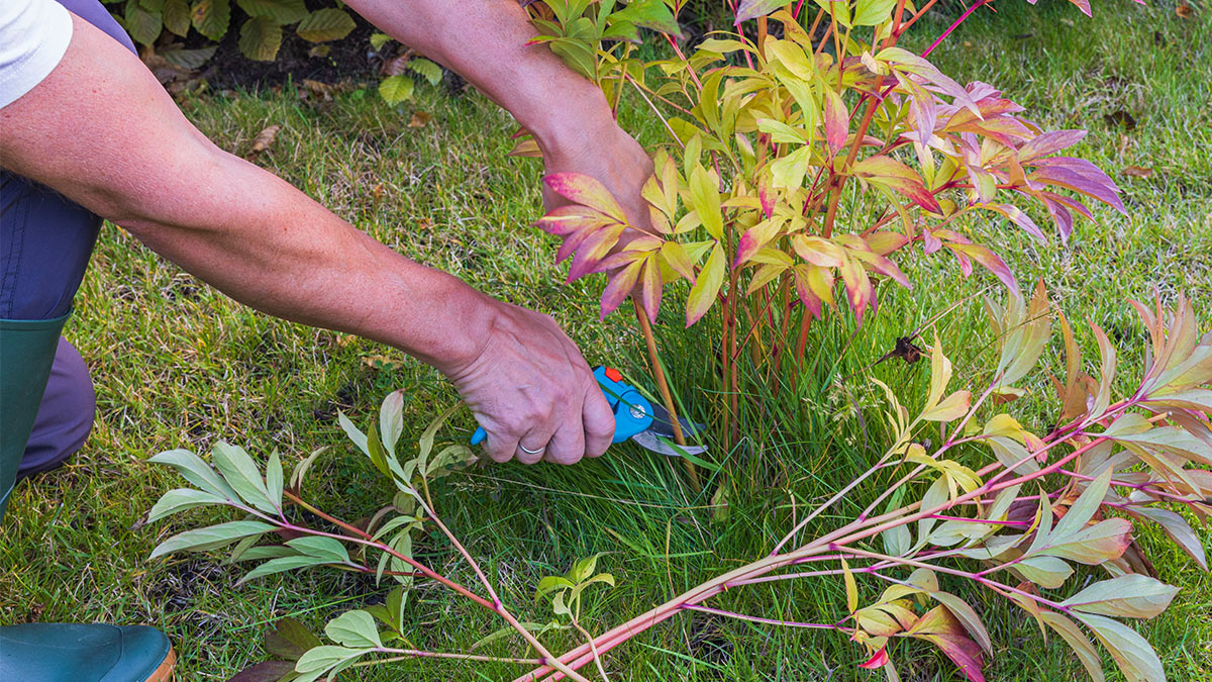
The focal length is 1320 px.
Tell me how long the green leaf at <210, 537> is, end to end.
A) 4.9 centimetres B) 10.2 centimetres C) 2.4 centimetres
B) 10.2 centimetres
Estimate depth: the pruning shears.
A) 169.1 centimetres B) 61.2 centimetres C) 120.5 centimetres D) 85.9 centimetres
C) 120.5 centimetres
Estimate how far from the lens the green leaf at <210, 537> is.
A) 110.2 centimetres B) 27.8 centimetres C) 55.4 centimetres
A) 110.2 centimetres
